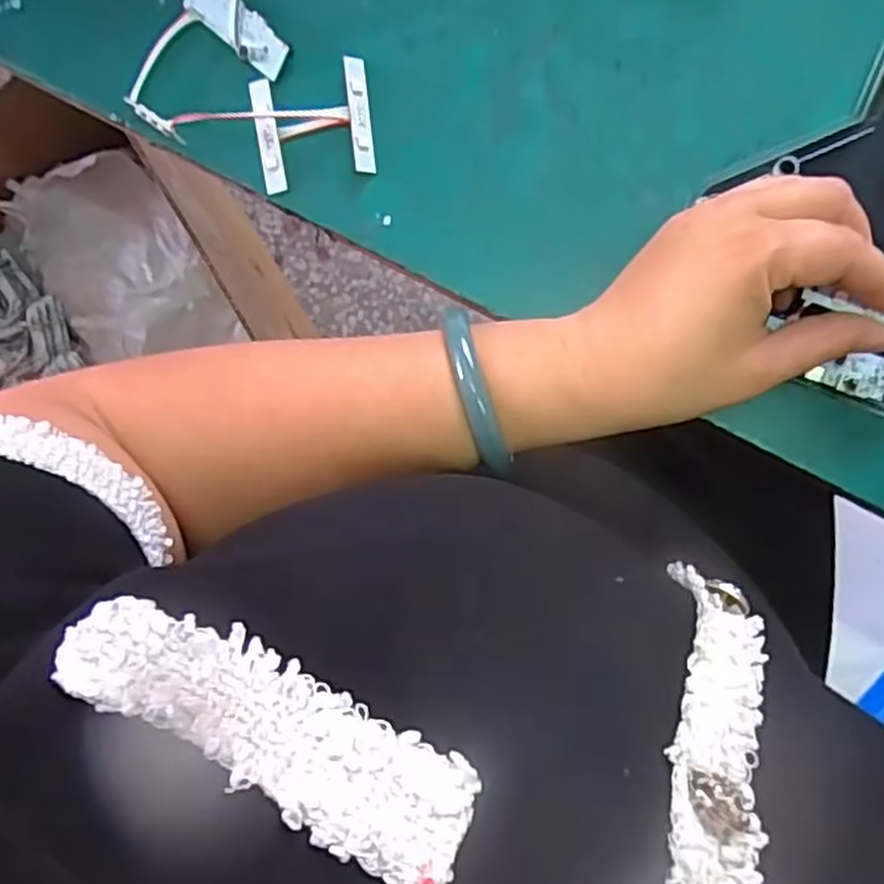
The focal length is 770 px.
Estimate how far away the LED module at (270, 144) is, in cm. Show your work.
Opposite edges: (258, 79), (277, 194)
Actual span ≈ 5.5 cm
Apparent span = sqrt((277 - 258)^2 + (194 - 79)^2) = 117 px
Distance from the camera = focal length * actual span / apparent span = 770 * 5.5 / 117 = 36.2 cm
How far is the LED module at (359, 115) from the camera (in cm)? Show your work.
Opposite edges: (353, 57), (366, 174)
Actual span ≈ 5.6 cm
Apparent span = sqrt((366 - 353)^2 + (174 - 57)^2) = 118 px
Distance from the camera = focal length * actual span / apparent span = 770 * 5.6 / 118 = 36.5 cm
